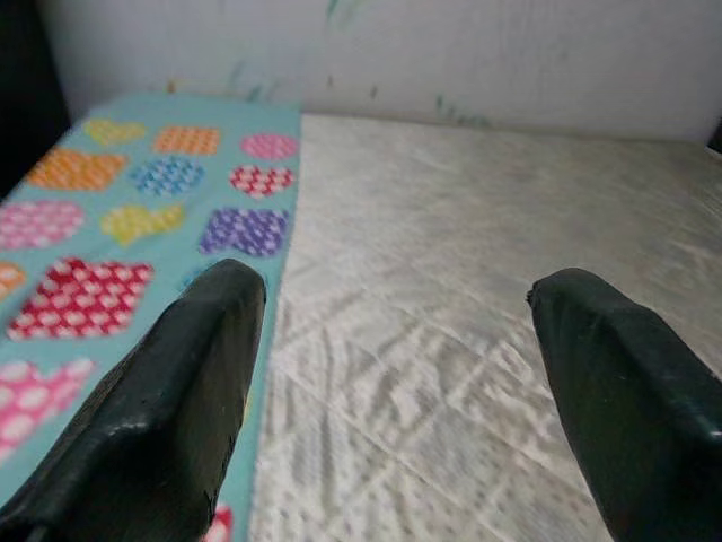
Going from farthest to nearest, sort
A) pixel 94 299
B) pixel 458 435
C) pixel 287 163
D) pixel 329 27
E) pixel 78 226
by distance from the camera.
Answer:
1. pixel 329 27
2. pixel 287 163
3. pixel 78 226
4. pixel 94 299
5. pixel 458 435

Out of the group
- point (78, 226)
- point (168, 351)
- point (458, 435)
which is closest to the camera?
point (168, 351)

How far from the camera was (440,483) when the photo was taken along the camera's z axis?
466 millimetres

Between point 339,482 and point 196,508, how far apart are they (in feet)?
1.40

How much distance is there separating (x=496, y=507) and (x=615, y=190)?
35.14 inches

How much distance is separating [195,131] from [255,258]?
489 millimetres

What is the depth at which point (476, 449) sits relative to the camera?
0.50m

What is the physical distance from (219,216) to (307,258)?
0.603 feet

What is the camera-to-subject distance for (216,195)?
2.769ft

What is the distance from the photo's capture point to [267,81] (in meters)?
1.22

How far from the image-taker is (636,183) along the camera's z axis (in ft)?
3.74

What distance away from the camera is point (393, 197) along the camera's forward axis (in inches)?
36.70

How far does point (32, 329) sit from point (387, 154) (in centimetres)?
79.1

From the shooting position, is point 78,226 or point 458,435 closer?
point 458,435

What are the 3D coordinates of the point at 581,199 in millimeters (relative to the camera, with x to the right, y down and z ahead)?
(489, -147, 1024)

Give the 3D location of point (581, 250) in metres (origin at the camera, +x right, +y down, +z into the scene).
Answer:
(0.408, -0.028, 0.855)

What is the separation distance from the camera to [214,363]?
0.229ft

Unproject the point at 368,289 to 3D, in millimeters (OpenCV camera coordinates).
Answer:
(7, 37, 696)

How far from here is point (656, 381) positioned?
6.3cm

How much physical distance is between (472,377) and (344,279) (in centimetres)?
24.2

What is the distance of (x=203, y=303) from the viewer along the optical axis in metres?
0.08

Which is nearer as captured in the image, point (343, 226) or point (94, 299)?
point (94, 299)

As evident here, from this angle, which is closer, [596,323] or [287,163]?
[596,323]
